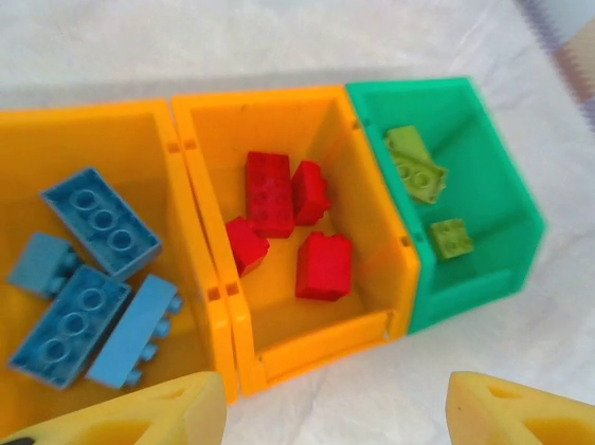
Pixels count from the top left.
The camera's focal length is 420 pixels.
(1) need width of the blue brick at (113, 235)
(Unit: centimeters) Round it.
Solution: 3
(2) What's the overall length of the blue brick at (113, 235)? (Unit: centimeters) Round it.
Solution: 7
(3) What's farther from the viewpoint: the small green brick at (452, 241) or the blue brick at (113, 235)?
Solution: small green brick
